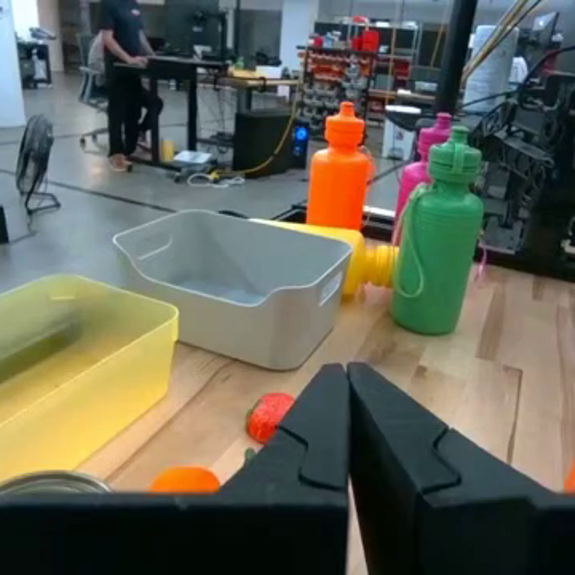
Confirm or deny: the green plastic squeeze bottle @ column 443, row 218 is wider than 50 mm. Yes or no?
yes
Estimate the distance that separates the grey plastic tub @ column 248, row 273 and the green plastic squeeze bottle @ column 443, row 218.
211 mm
Which of the grey plastic tub @ column 248, row 273 and the green plastic squeeze bottle @ column 443, row 218 is at the front, depth-wise?
the green plastic squeeze bottle
How long is the green plastic squeeze bottle @ column 443, row 218 please?
194 mm
